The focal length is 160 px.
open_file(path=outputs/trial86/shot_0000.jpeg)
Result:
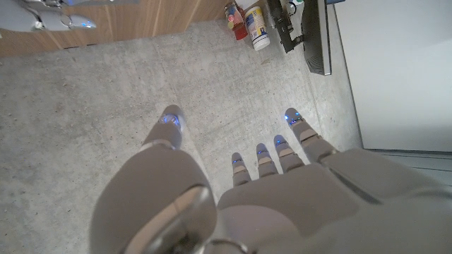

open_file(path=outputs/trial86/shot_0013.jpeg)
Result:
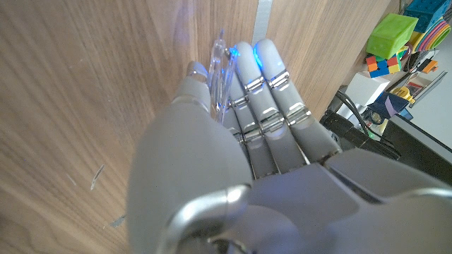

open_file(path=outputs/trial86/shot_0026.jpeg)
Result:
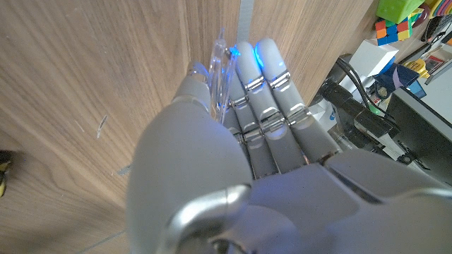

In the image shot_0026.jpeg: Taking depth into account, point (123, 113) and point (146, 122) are 3.2 cm apart.
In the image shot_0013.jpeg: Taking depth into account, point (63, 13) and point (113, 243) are 31.0 cm apart.
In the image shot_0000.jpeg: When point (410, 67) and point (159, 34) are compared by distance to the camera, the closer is point (159, 34).
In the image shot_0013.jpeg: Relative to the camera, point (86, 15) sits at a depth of 10.3 cm.
